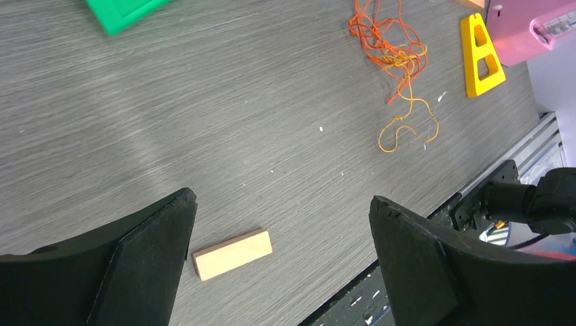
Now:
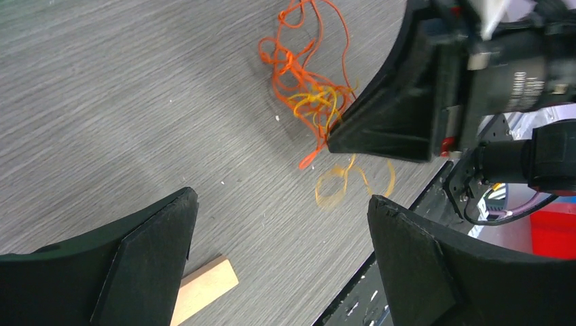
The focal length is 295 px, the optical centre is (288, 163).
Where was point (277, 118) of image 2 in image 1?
[321, 129]
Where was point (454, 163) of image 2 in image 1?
[462, 195]
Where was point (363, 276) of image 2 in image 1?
[368, 275]
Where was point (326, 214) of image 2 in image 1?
[346, 214]
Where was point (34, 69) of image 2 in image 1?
[162, 64]
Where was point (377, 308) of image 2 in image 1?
[377, 306]
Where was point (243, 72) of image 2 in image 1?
[301, 88]
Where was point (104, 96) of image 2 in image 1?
[202, 90]
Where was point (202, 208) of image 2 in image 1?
[253, 188]
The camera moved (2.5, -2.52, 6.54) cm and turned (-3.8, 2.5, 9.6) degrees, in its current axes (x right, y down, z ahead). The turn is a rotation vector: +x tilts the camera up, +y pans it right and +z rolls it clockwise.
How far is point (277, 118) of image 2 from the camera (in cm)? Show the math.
Same point in image 1: (321, 129)
Lens distortion: small
With the camera's turn undone = (321, 129) rotated by (3.8, -2.5, -9.6) degrees = (301, 105)
Parallax in x = 301 - 277 = 24 px
Pixels from centre = 301 - 288 = 13 px
Depth = (focal length * move right - pixels from centre * move ahead) / parallax = (295 * 2.5 - 13 * 6.54) / 24 = (737.5 - 85.02) / 24 = 652.48 / 24 = 27.2 cm
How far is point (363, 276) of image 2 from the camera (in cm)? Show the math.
Same point in image 1: (368, 275)
Lens distortion: small
With the camera's turn undone = (368, 275) rotated by (3.8, -2.5, -9.6) degrees = (368, 239)
Parallax in y = 239 - 276 = -37 px
Pixels from centre = 239 - 163 = 76 px
Depth = (focal length * move down - pixels from centre * move ahead) / parallax = (295 * (-2.52) - 76 * 6.54) / (-37) = (-743.4 - 497.04) / (-37) = -1240.44 / (-37) = 33.5 cm
